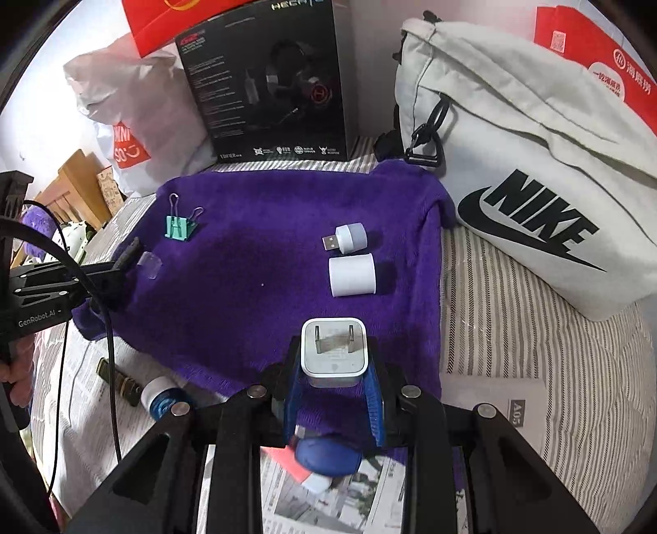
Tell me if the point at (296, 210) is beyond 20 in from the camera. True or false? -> False
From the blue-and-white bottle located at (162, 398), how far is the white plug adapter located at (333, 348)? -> 5.2 in
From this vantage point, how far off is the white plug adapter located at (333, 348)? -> 3.9 in
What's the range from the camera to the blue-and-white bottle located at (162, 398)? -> 5.1 in
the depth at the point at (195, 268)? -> 8.9 in
